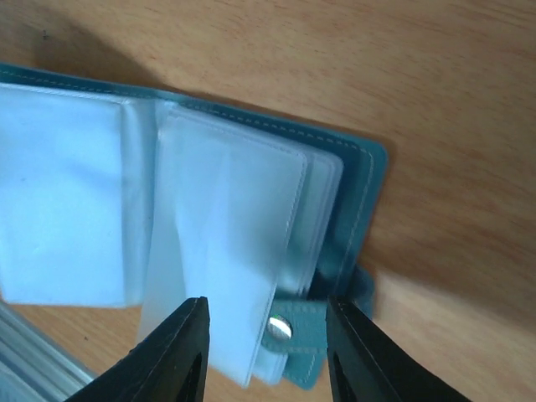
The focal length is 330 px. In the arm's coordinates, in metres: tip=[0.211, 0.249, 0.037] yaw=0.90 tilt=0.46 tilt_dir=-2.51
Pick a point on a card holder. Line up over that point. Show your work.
Card holder: pixel (327, 150)
Going straight down, the gripper lands at: (283, 293)
Offset right in the picture ≈ 0.009 m
Offset up in the picture ≈ 0.044 m
Picture right, in the arm's axes = (cos(yaw), sin(yaw)) = (cos(0.90), sin(0.90)) = (0.622, 0.783)
Picture up, in the arm's axes = (-sin(yaw), cos(yaw)) = (-0.783, 0.622)
Move = offset right × picture right + offset up × picture up = 0.009 × (0.622, 0.783) + 0.044 × (-0.783, 0.622) = (-0.029, 0.034) m
Target = tip + move = (0.211, 0.249) + (-0.029, 0.034) = (0.182, 0.283) m
Length of the move = √((-0.029)² + 0.034²) = 0.045 m
Lined up already (within 0.02 m)? 0.045 ≥ 0.02, so no
